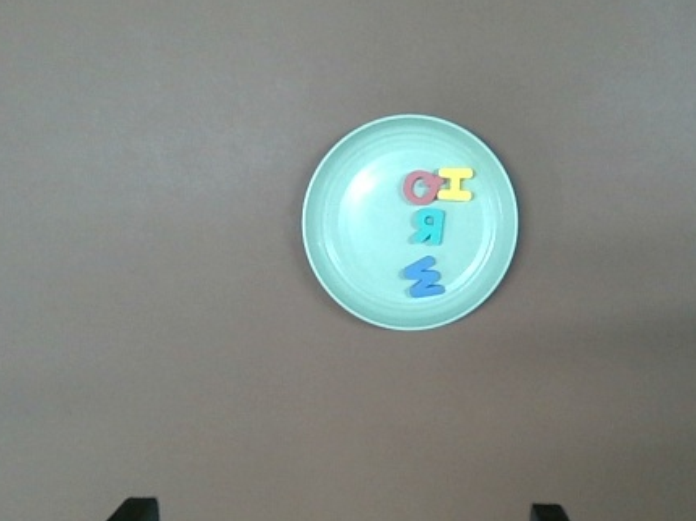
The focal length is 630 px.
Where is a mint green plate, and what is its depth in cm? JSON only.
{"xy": [360, 222], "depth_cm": 60.1}
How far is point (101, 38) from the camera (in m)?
0.583
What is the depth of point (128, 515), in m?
0.137
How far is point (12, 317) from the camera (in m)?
0.636
